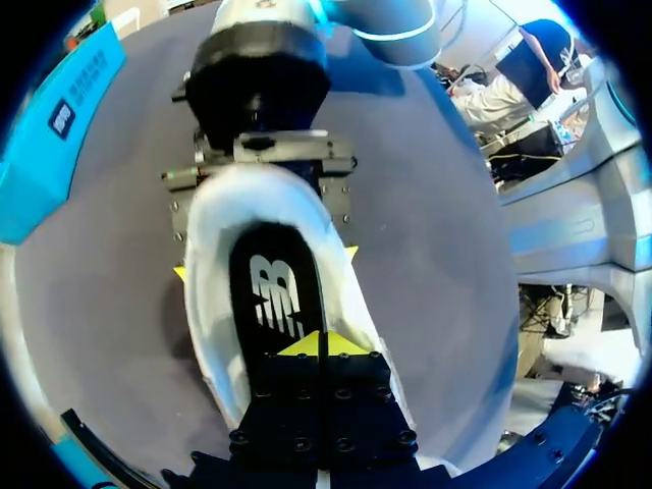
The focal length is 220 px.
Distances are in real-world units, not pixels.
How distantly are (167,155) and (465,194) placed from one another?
0.362 meters

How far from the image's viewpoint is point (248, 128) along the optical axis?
0.108m

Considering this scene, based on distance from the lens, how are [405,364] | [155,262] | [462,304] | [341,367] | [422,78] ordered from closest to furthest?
[341,367]
[155,262]
[405,364]
[462,304]
[422,78]

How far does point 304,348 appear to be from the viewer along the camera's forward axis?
0.096m

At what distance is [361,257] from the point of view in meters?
0.192

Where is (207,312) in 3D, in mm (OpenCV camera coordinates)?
(-56, 30, 89)

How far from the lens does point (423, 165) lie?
0.228 m

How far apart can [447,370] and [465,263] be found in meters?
0.133

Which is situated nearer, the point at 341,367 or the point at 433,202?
the point at 341,367

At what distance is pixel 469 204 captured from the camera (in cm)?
23.9

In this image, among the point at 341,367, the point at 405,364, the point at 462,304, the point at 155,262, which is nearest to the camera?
the point at 341,367

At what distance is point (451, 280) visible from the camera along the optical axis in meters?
0.213

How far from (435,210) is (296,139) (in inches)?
6.99

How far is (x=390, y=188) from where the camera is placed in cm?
21.1

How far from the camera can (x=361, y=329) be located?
0.103 meters

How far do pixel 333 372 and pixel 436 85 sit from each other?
468 millimetres

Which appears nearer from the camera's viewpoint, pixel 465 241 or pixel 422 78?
pixel 465 241

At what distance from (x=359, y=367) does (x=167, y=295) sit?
0.544 feet

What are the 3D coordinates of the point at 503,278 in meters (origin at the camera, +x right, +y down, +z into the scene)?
(0.272, 0.044, 0.241)

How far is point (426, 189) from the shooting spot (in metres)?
0.223

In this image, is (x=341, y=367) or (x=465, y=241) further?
(x=465, y=241)

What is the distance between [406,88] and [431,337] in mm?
357

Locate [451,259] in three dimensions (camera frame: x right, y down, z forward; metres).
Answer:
(0.147, 0.011, 0.217)
